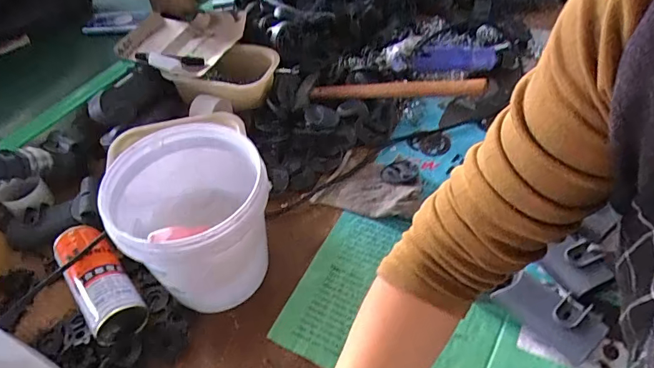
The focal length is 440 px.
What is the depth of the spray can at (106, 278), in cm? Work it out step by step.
Opposite edges: (73, 226), (125, 334)
Actual span ≈ 15.5 cm
Span in the image = √((125 − 73)² + (334 − 226)²) = 120 px
Distance from the camera = focal length × actual span ÷ span in the image = 440 × 15.5 ÷ 120 = 56.8 cm
